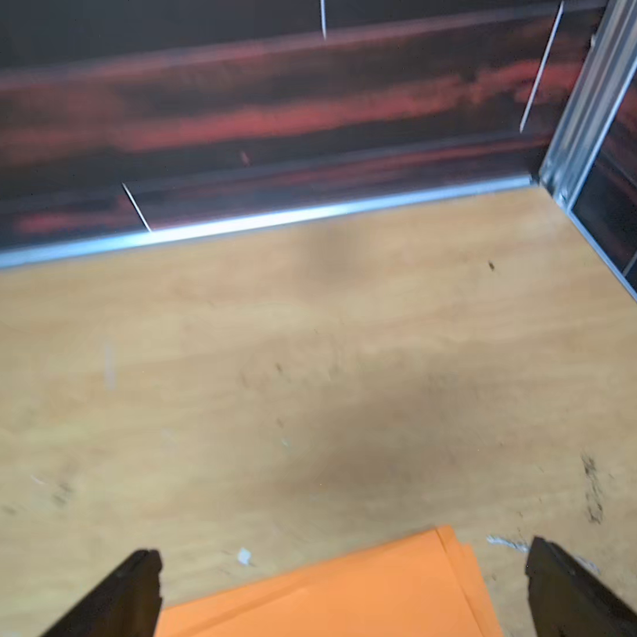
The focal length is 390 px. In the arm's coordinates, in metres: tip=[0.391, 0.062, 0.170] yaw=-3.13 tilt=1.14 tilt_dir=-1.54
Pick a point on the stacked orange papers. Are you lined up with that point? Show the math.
Stacked orange papers: at (331, 627)
Where the gripper would land if lowered vertically: (349, 633)
Offset right in the picture ≈ -0.010 m
Offset up in the picture ≈ 0.002 m
Picture right, in the arm's axes = (cos(yaw), sin(yaw)) = (cos(-3.13), sin(-3.13)) = (-1.000, -0.012)
Picture up, in the arm's axes = (-sin(yaw), cos(yaw)) = (0.012, -1.000)
Move = offset right * picture right + offset up * picture up = -0.010 * (-1.000, -0.012) + 0.002 * (0.012, -1.000) = (0.010, -0.002) m
Goal = tip + move = (0.391, 0.062) + (0.010, -0.002) = (0.401, 0.060) m
Length of the move = sqrt(0.010^2 + (-0.002)^2) = 0.010 m
Lined up (within 0.02 m)? 0.010 < 0.02, so yes
